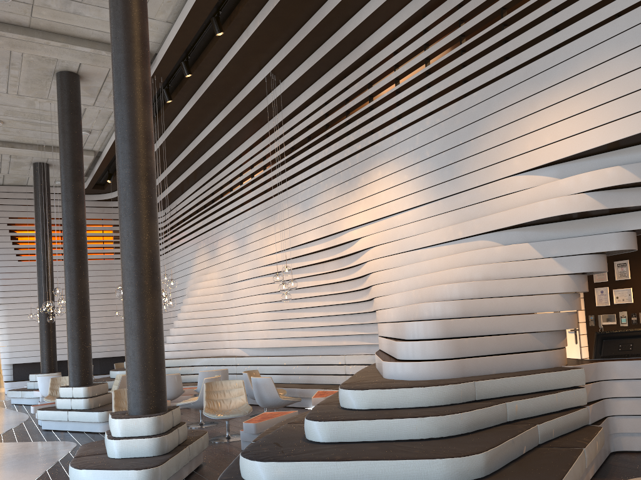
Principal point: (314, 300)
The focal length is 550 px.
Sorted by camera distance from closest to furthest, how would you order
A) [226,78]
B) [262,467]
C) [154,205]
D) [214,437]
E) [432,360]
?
[262,467]
[432,360]
[154,205]
[214,437]
[226,78]

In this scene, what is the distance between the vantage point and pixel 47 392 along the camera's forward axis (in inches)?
464

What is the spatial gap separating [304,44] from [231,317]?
612cm

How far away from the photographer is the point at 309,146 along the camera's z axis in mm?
9386

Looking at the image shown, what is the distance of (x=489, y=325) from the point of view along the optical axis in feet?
17.0

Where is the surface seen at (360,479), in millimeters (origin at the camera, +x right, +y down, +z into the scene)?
(304, 1188, 3637)

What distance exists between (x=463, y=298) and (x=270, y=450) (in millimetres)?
2582

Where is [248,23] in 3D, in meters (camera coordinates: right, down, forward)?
(-0.96, -4.06, 8.10)

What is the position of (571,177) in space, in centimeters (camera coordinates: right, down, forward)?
(240, -114, 515)

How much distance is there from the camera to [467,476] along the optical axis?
358 centimetres

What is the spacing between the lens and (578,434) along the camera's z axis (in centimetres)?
476

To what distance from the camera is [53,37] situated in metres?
8.36

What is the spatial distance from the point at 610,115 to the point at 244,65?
602cm

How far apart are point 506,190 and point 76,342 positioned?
276 inches

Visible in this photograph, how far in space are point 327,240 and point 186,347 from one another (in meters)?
5.42

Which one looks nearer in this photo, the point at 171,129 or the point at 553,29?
the point at 553,29

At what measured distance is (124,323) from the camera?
5.35 metres

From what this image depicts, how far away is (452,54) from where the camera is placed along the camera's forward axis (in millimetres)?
6416

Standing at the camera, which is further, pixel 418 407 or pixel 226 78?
pixel 226 78

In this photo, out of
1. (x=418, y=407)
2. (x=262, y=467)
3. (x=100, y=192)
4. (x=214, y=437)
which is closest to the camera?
(x=262, y=467)

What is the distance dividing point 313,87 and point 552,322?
5.67 m

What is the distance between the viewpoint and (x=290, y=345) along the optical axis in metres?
10.6

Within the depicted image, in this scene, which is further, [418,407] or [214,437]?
[214,437]
